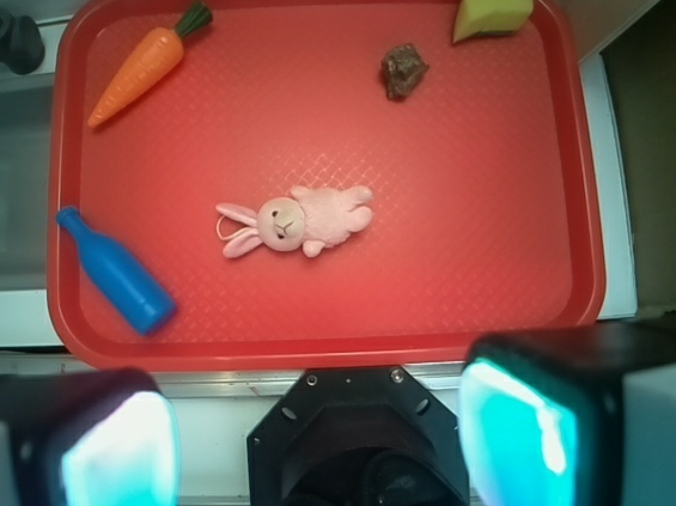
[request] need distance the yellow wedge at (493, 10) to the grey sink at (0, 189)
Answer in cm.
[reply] About 41.7 cm.
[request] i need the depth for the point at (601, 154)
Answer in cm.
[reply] 32.3 cm.
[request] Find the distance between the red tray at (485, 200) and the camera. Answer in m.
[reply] 0.312 m, roughly.
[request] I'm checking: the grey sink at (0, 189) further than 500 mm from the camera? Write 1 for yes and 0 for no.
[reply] 0
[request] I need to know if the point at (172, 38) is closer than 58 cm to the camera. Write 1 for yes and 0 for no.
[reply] 1
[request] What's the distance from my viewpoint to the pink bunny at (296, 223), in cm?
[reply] Close to 27.1 cm.
